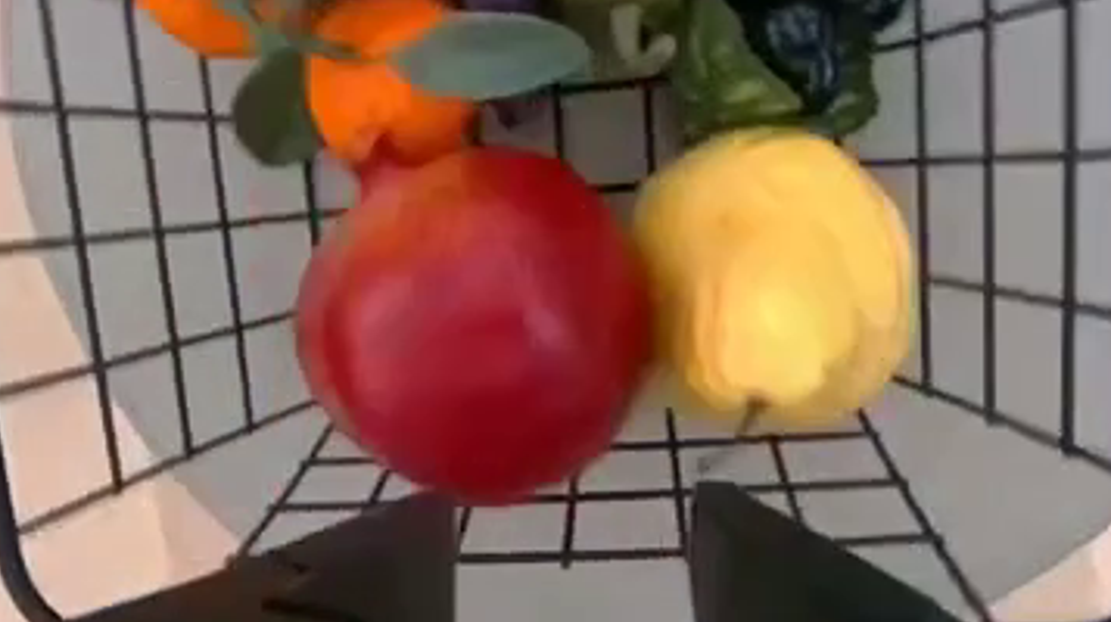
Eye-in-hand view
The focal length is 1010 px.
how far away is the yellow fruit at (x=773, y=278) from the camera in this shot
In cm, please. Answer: 19.6cm
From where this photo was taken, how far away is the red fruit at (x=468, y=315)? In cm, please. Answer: 19.8cm
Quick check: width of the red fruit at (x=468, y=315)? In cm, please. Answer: 7.2cm
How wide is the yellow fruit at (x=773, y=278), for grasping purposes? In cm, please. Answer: 5.0cm
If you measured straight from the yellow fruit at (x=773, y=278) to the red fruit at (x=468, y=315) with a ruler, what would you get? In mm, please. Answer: 60mm
